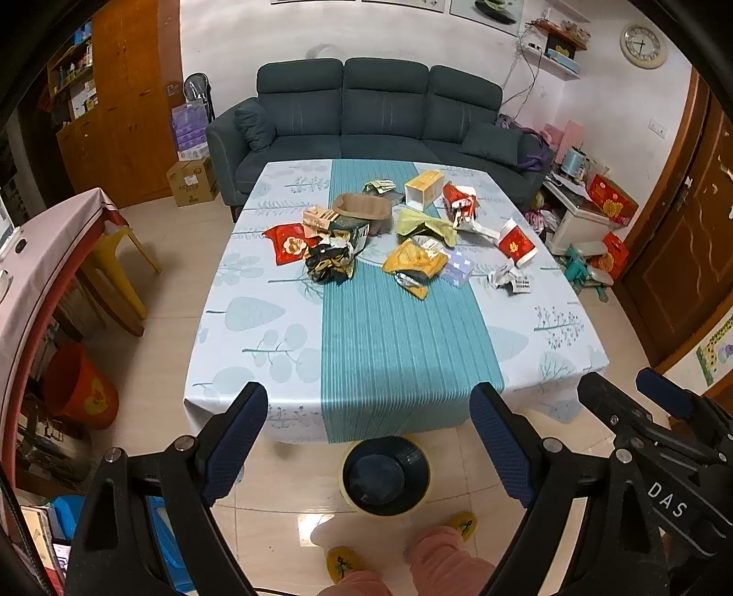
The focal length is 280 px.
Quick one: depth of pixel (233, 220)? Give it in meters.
1.580 m, roughly.
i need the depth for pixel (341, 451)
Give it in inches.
It's about 33.8 in away.
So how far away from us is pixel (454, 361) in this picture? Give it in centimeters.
It's 34.7 cm away.
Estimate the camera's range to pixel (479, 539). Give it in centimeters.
Close to 66.5 cm.
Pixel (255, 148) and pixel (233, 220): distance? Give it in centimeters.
Estimated: 47.7 cm.
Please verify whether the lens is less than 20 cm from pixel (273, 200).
Nope.
